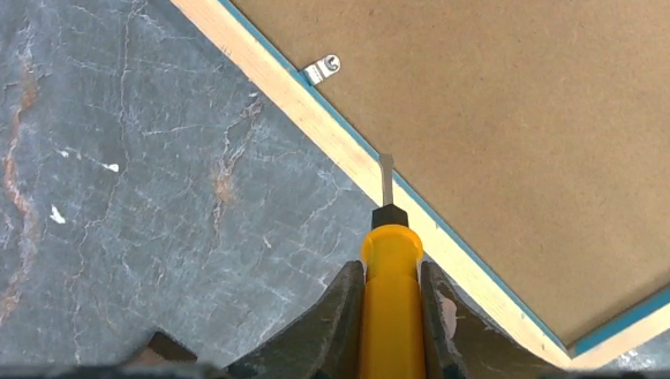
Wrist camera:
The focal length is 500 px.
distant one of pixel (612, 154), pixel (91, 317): pixel (91, 317)
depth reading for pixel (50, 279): 306 mm
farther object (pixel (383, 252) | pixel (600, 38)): pixel (600, 38)
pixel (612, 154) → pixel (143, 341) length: 284 mm
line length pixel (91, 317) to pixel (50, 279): 32 mm
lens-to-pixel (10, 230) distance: 295 mm
